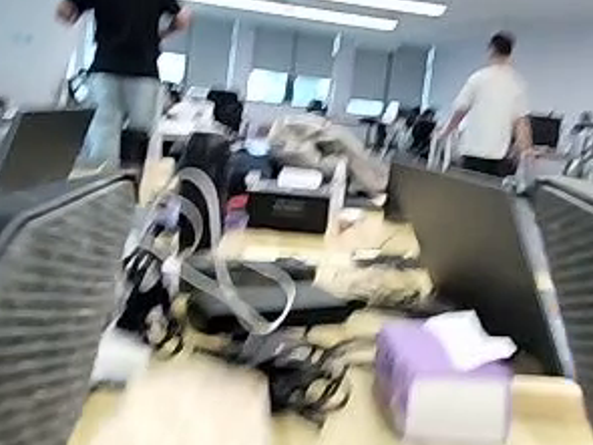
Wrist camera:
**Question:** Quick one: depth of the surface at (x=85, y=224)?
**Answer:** 8.4 cm

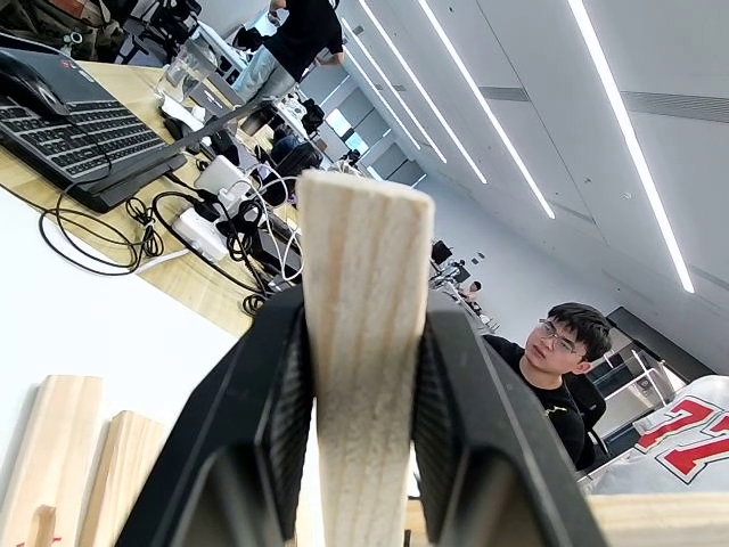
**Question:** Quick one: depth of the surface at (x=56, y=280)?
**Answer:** 32.1 cm

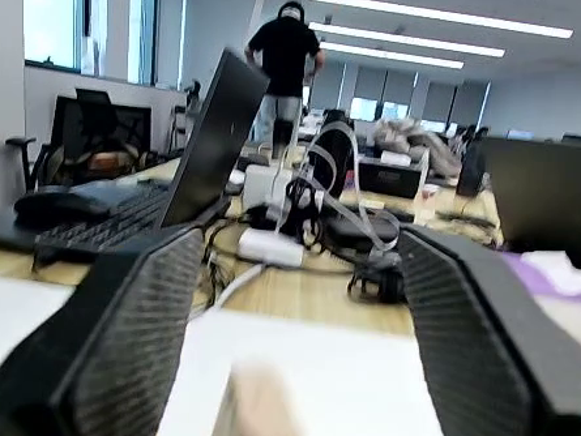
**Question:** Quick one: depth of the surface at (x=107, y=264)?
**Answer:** 7.0 cm

